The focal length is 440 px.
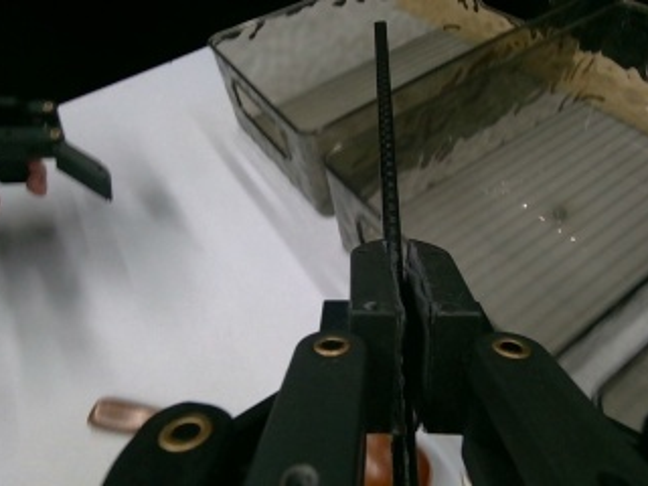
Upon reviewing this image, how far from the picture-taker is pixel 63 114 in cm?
46.3

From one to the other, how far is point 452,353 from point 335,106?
1.162 feet

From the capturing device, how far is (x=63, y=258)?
0.335 meters

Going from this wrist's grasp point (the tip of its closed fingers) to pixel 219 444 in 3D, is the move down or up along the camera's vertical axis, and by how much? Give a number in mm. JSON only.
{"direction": "down", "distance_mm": 17}

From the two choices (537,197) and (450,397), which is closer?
(450,397)

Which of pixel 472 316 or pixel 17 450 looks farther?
pixel 17 450

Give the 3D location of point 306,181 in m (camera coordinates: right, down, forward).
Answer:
(-0.011, -0.042, 0.300)

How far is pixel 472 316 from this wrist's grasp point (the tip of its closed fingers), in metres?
0.043

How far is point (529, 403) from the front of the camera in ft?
0.176

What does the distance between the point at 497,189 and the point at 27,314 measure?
13.13 inches

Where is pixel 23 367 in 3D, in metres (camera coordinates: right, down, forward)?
(-0.184, 0.077, 0.281)

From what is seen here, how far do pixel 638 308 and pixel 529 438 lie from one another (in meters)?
0.237

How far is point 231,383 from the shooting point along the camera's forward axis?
0.815 ft

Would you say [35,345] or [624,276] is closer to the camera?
[624,276]

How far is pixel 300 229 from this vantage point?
31.2 centimetres

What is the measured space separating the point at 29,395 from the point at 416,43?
43.2cm

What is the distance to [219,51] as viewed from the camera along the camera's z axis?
0.329 metres

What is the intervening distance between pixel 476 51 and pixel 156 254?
0.261m

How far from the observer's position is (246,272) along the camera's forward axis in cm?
29.7

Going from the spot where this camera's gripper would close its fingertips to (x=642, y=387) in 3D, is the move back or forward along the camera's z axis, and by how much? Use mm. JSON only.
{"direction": "forward", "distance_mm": 98}

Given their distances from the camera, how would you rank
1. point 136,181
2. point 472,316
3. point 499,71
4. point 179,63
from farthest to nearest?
point 179,63 → point 136,181 → point 499,71 → point 472,316

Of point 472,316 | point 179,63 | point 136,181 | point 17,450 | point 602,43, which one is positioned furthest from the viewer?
point 179,63

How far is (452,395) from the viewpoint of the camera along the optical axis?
0.072 meters

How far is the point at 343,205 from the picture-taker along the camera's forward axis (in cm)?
24.6

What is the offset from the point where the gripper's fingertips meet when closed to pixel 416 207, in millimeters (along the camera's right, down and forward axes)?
(49, -32, 196)

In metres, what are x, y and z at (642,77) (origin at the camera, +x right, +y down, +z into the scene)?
(0.237, -0.123, 0.310)

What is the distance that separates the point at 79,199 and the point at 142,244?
0.293 feet
